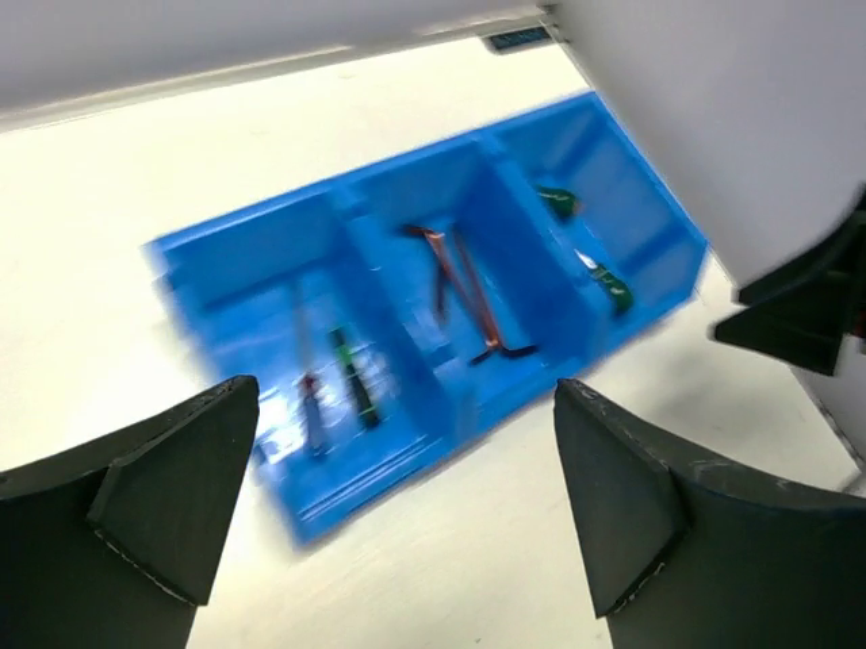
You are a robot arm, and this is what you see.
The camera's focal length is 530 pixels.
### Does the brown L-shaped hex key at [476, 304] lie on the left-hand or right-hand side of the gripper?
Should be right.

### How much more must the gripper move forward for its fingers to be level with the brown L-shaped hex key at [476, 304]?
28.3 centimeters along the approach axis.

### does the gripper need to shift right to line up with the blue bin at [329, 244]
no

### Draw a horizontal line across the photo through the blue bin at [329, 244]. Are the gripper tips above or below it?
The gripper tips appear below the blue bin at [329, 244] in the photo.

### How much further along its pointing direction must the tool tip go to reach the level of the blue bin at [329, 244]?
27.7 centimeters ahead.

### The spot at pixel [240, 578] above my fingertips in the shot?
No.

